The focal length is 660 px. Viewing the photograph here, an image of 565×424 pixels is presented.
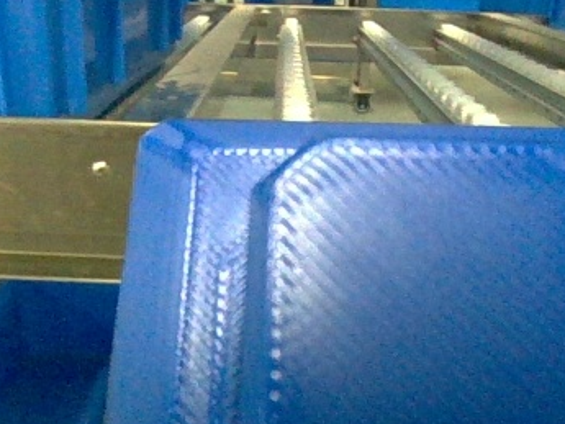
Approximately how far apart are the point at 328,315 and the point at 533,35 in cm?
102.3

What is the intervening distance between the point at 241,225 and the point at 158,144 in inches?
0.57

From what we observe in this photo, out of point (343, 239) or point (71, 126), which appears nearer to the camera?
point (343, 239)

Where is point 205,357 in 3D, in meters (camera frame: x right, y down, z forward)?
(-0.007, 0.014, 0.062)

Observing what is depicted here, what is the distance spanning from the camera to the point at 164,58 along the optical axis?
0.670 meters

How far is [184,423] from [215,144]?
0.093 feet

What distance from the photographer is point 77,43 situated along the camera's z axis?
38.0cm

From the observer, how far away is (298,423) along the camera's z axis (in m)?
0.058

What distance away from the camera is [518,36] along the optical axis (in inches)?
40.59

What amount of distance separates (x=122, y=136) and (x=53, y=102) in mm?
72

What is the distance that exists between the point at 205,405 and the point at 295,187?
2.3cm

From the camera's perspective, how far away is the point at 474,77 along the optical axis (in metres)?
1.007

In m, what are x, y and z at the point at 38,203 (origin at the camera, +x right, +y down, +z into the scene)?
(-0.124, -0.004, 0.334)

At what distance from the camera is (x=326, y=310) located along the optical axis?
6.2cm

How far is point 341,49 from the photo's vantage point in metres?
1.167

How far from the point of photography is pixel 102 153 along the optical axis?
329mm

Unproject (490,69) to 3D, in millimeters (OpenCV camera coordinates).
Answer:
(280, -193, 894)

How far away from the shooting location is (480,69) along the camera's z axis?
92.9 centimetres

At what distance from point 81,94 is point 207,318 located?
0.355 meters
